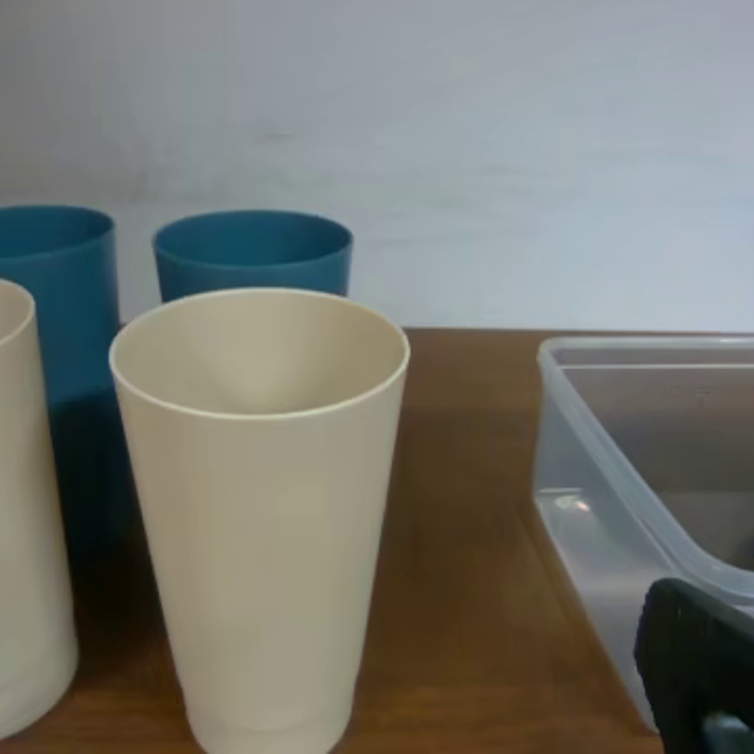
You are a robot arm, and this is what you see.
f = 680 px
If I poke the blue cup at (250, 248) on its right side, will it slide toward the centre of the photo? Answer in JSON.
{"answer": "no"}
Is the blue cup at (250, 248) neither right of the centre nor in the exact middle of the photo? Answer in JSON.
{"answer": "yes"}
